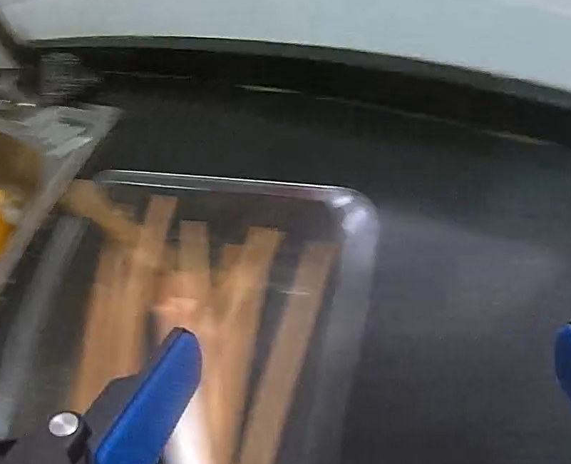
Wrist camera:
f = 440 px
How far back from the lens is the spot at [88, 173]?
Around 384 millimeters.
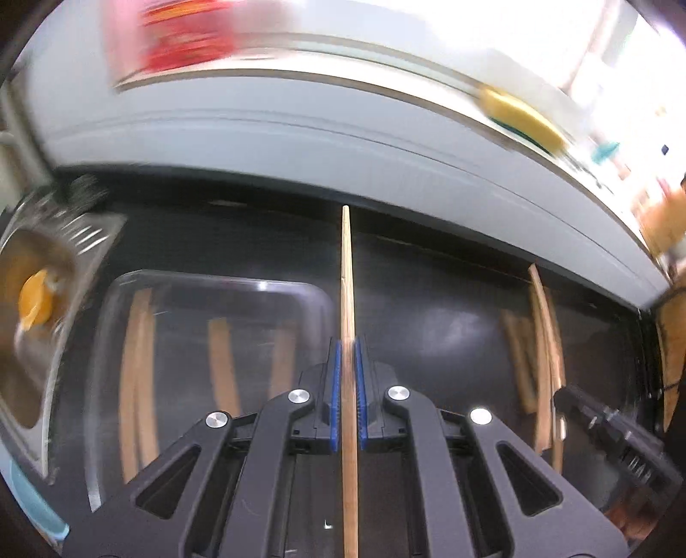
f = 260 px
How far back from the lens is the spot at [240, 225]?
Around 288 millimeters.
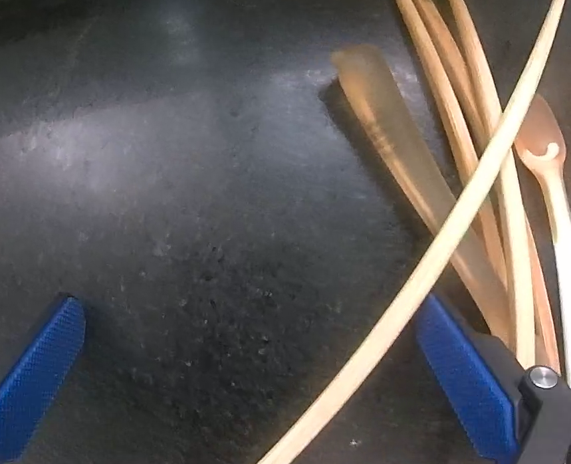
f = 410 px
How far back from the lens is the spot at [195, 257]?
Around 124 millimeters.
